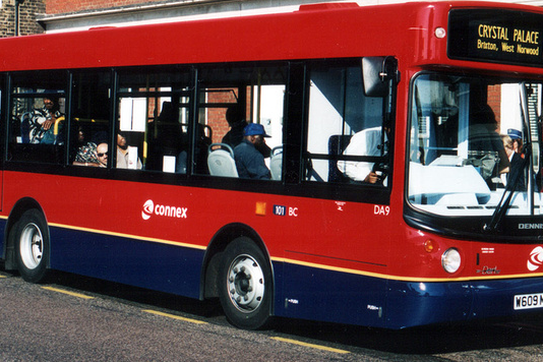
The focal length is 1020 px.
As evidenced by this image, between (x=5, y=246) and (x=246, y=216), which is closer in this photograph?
(x=246, y=216)

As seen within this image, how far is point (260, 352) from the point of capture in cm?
814

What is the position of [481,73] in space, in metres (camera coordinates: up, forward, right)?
(0.83, 7.78, 1.62)

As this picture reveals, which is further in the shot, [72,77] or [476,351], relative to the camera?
[72,77]

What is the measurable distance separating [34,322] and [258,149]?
257cm

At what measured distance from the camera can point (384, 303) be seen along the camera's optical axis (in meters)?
7.73

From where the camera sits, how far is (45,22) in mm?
26524

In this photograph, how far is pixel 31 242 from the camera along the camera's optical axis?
39.6 feet

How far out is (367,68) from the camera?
773cm

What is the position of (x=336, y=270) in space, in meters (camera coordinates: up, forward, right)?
(-0.72, 8.17, 0.52)

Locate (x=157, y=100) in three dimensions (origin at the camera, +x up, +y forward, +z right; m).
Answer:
(0.80, 10.12, -1.13)

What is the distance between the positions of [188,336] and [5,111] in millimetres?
4830

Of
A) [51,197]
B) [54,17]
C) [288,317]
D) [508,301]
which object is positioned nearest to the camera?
[508,301]

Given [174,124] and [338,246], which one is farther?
[174,124]

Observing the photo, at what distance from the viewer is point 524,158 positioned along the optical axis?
796 centimetres

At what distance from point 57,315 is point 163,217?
1.35 metres

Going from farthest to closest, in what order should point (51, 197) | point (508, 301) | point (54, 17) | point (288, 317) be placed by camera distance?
1. point (54, 17)
2. point (51, 197)
3. point (288, 317)
4. point (508, 301)

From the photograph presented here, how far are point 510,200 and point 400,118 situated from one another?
1117mm

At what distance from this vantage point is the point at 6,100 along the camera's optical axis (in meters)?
12.3

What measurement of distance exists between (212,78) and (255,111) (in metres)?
0.69

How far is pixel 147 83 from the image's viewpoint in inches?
402

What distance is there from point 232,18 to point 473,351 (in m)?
3.74

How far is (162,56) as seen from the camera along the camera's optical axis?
1003cm
